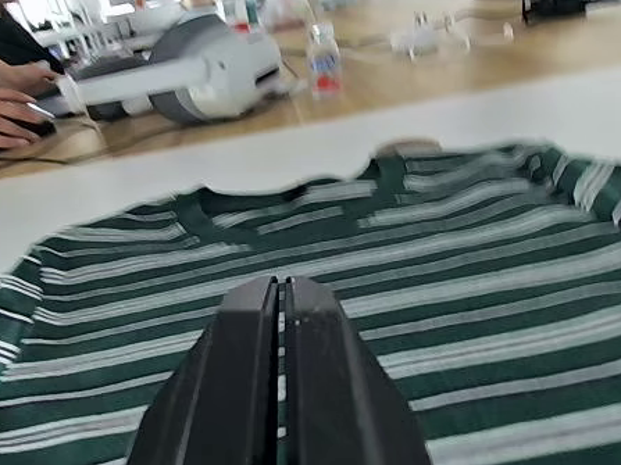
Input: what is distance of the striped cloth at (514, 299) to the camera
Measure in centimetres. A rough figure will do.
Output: 19 cm
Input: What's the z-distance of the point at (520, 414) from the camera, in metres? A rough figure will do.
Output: 0.14 m
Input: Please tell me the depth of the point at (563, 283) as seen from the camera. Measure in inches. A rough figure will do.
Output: 8 in
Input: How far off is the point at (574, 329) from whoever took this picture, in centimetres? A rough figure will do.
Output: 17 cm
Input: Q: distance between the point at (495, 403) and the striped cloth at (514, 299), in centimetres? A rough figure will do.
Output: 6 cm
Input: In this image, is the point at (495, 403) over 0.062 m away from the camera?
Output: Yes
